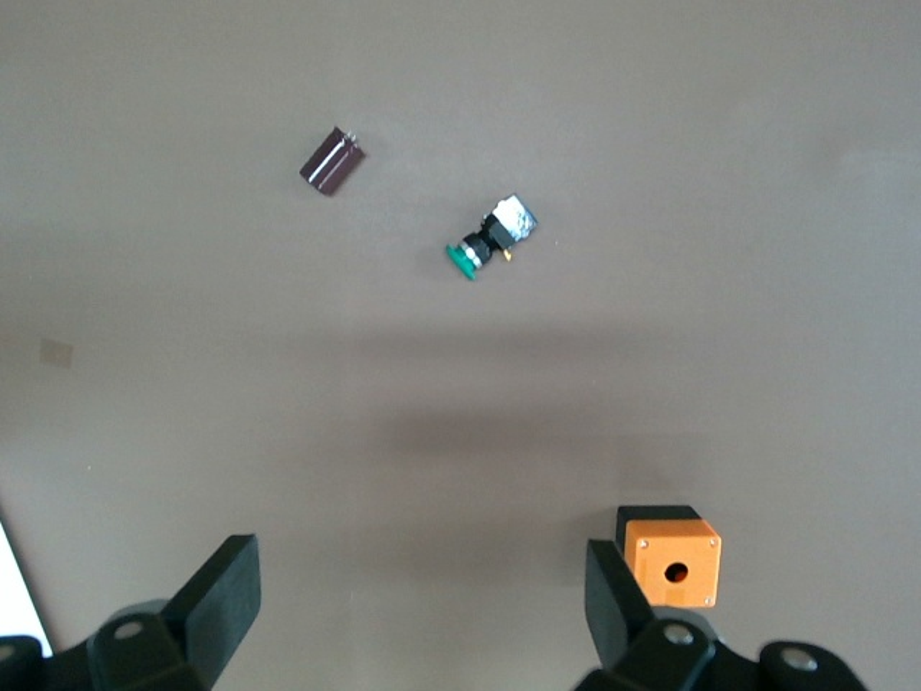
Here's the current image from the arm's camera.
How far is the green-capped button from me, looking through this camera, in millimeters? Reply in plain English.
487 millimetres.
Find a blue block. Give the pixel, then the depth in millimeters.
This photo doesn't show any blue block.
What's the camera's distance to the orange cube, in millimeters? Reply in plain English.
That's 504 millimetres.
